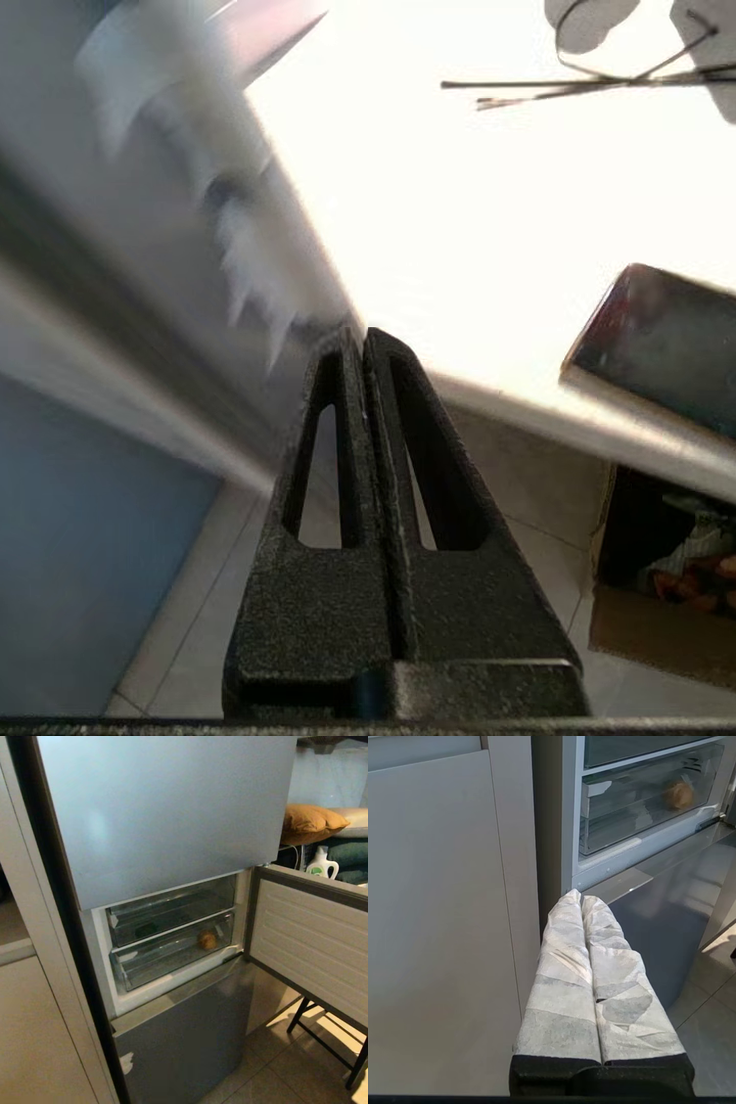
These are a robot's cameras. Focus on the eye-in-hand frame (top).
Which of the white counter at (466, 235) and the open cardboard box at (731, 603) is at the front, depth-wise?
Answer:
white counter
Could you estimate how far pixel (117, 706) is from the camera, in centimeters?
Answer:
116
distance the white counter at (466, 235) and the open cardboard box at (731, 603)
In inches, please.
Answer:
30
